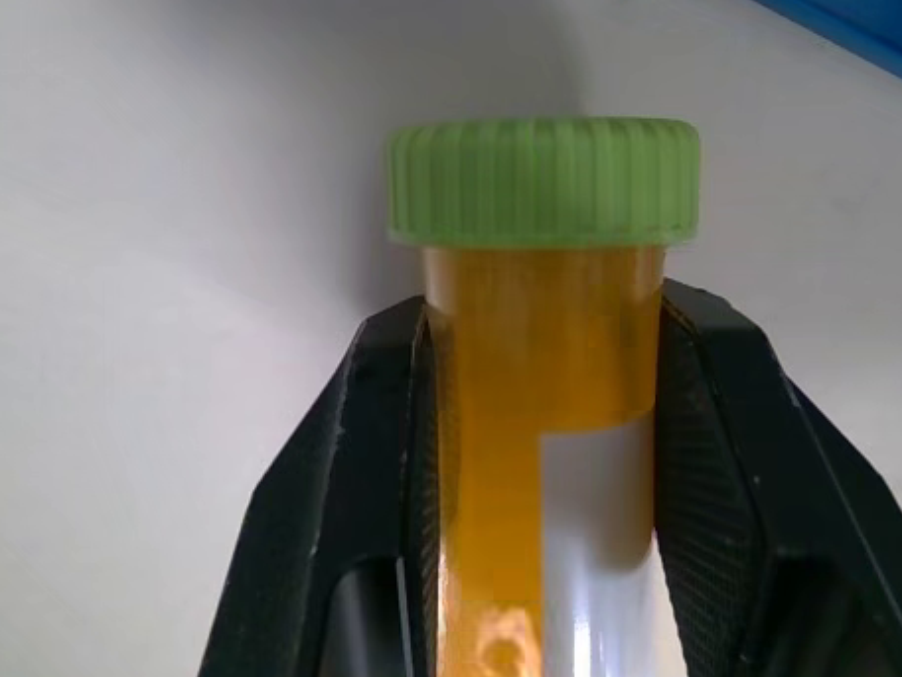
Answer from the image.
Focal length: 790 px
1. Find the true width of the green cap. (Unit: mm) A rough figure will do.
~12 millimeters.
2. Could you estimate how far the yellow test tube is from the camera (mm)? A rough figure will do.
~76 millimeters.
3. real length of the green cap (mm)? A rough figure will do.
~32 millimeters.
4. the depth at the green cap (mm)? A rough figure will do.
~75 millimeters.
